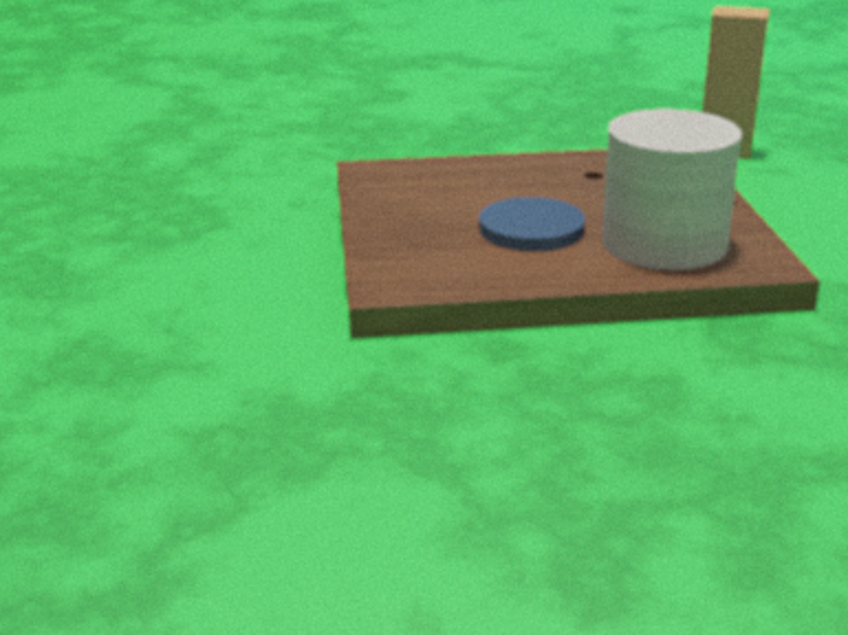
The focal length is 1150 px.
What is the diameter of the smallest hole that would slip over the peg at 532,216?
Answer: 5 cm
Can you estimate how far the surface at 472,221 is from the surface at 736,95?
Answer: 18 cm
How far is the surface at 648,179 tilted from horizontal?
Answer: 90 degrees
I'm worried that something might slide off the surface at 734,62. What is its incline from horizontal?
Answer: 90 degrees
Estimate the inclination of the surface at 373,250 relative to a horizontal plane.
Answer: 0 degrees
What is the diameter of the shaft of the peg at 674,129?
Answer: 5 cm
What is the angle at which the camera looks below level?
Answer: 28 degrees
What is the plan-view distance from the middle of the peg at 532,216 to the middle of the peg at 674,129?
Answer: 6 cm
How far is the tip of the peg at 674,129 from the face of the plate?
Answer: 5 cm
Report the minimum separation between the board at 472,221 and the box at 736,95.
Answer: 2 cm
